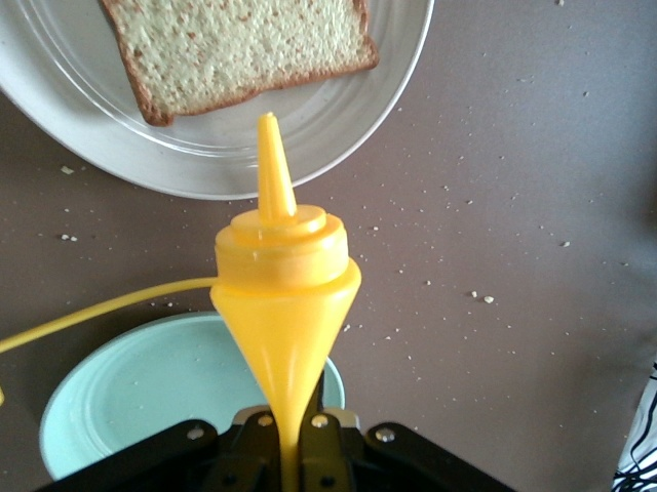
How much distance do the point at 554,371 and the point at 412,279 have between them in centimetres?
22.9

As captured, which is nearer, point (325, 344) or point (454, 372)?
point (325, 344)

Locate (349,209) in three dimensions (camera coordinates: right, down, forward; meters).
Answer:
(0.012, -0.025, 0.257)

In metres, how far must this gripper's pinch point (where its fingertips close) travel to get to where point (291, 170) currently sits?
0.11

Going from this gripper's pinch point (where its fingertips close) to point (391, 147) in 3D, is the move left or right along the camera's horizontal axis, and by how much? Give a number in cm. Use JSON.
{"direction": "right", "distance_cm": 4.8}

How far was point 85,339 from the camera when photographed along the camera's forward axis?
9.65 inches

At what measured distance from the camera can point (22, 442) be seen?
268 mm

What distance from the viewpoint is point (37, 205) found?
0.21 meters

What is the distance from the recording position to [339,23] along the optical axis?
0.18 m

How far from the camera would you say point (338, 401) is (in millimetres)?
300

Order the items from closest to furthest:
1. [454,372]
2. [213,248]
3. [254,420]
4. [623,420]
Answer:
[254,420]
[213,248]
[454,372]
[623,420]

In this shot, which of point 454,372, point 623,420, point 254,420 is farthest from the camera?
point 623,420

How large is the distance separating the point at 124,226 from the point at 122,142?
0.175 ft

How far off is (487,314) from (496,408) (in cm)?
13.6

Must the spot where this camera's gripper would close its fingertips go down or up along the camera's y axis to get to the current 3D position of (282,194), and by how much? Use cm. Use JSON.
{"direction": "up", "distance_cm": 7.6}

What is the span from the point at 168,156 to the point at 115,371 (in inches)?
5.84

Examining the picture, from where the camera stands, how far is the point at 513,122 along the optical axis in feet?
0.86

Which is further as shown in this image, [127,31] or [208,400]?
[208,400]

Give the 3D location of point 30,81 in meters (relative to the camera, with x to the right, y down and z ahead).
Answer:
(-0.125, -0.069, 0.164)

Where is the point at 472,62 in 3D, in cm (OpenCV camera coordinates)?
(8.4, -11.1, 23.5)

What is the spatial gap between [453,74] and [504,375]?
29.2cm

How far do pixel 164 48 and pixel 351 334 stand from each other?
22.3 centimetres

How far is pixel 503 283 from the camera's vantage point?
1.071 feet

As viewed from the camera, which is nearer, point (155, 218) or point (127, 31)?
point (127, 31)

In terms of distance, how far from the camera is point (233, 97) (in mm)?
185

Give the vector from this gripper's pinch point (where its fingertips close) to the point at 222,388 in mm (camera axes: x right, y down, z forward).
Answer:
(-69, 43, 125)

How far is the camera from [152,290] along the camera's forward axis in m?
0.24
